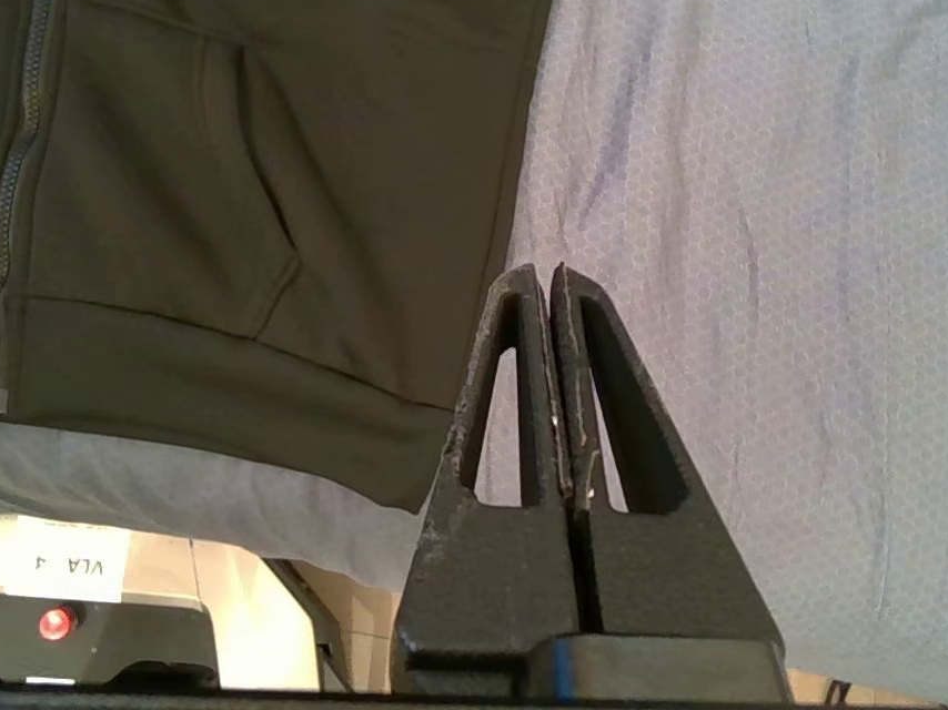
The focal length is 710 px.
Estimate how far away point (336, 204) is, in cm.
33.9
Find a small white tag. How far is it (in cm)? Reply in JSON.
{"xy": [72, 556], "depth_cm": 72.1}
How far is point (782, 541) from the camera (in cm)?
33.6
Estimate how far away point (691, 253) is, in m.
0.35
